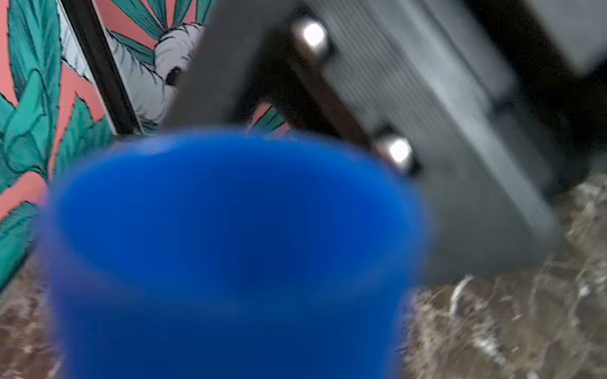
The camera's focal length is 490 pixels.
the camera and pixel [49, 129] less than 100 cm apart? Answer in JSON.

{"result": true}

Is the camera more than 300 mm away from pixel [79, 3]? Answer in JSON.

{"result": true}

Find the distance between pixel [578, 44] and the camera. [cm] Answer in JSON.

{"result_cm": 7.3}

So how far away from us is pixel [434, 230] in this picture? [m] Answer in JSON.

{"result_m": 0.080}

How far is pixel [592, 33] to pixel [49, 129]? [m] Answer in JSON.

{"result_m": 0.701}

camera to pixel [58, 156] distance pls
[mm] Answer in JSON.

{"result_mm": 667}

